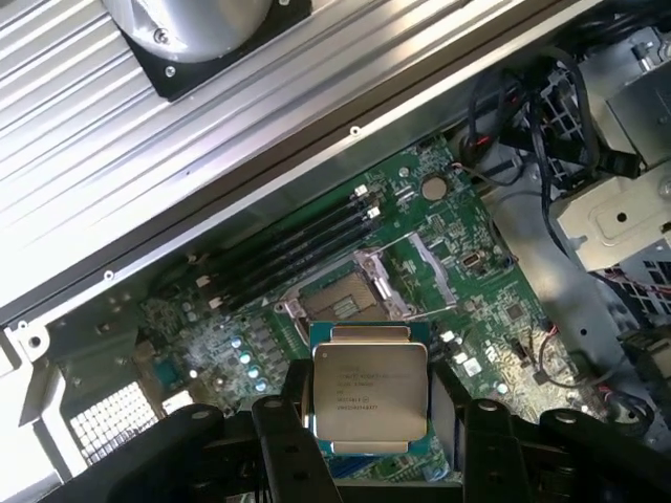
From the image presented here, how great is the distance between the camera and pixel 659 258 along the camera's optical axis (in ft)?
0.883

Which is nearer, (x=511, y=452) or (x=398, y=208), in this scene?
(x=511, y=452)

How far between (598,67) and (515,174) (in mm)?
108

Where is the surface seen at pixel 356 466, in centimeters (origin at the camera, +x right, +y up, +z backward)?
(1.8, -17.3, -33.7)

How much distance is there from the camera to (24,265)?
1.266 feet

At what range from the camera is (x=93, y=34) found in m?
0.374

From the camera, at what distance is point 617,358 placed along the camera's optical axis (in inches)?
13.78

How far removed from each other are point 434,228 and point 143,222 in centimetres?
22.7

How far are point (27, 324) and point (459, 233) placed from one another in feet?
0.966

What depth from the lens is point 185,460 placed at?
0.089 m

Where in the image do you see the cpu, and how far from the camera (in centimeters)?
(369, 391), 13.5 centimeters

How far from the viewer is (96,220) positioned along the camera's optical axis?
1.248ft

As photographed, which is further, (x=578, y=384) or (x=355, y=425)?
(x=578, y=384)

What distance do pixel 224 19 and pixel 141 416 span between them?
1.032 feet

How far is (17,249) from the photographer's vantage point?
0.385 meters

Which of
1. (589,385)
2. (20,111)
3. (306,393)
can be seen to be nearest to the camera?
(306,393)

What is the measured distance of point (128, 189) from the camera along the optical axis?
378mm

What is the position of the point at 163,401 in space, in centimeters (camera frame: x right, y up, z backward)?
(-13.6, -11.6, -32.5)
